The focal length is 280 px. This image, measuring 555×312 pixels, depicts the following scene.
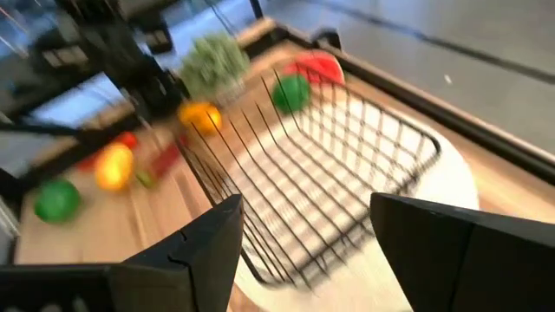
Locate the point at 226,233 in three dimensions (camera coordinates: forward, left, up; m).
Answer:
(0.080, 0.016, -0.022)

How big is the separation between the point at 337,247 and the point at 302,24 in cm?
280.3

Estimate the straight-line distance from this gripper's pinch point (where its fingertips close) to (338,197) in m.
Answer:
0.312

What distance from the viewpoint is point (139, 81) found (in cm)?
62.2

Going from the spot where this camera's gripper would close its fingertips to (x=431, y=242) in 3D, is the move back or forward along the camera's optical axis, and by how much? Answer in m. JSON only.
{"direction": "back", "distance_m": 0.039}

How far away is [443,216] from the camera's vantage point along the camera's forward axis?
0.070 metres

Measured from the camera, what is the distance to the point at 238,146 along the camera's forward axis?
53.9cm

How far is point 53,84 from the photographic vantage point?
857 millimetres

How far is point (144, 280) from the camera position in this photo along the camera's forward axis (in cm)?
4.1

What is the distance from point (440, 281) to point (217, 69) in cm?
54.2

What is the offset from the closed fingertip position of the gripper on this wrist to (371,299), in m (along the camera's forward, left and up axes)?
(0.206, -0.091, -0.144)

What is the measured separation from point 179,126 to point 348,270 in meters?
0.480

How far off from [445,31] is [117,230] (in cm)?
244.6

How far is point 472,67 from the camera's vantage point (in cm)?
178.0

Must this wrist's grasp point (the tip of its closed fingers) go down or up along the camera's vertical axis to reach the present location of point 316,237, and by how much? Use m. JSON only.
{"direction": "down", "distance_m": 0.092}

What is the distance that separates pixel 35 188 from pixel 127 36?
464 mm

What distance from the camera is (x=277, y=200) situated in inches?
17.12

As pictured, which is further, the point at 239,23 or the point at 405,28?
the point at 239,23

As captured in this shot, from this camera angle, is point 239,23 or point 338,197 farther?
point 239,23

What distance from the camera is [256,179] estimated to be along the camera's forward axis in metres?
0.474

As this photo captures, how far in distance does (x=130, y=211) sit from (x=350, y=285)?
0.404 metres

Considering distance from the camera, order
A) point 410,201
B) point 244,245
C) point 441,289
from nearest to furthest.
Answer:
point 441,289, point 410,201, point 244,245

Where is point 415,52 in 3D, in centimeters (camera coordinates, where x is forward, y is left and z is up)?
(202.0, -96.8, 75.4)

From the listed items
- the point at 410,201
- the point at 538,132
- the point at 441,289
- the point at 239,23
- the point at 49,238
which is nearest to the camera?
the point at 441,289

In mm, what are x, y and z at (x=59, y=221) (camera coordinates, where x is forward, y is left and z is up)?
(520, 419, -122)

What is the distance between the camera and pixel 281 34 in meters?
0.753

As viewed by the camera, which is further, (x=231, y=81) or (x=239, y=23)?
(x=239, y=23)
